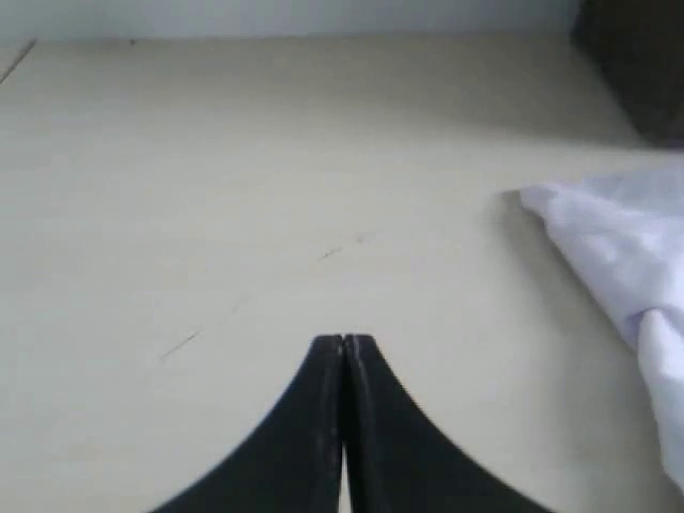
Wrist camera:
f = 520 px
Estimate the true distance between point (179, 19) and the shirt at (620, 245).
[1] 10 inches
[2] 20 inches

[2] 20 inches

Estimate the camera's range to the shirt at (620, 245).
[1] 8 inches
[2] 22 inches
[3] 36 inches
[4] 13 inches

[4] 13 inches

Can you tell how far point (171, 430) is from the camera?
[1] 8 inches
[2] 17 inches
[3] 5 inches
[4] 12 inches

[4] 12 inches

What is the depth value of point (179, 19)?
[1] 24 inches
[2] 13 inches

[1] 24 inches

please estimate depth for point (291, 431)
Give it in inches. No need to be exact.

3 inches

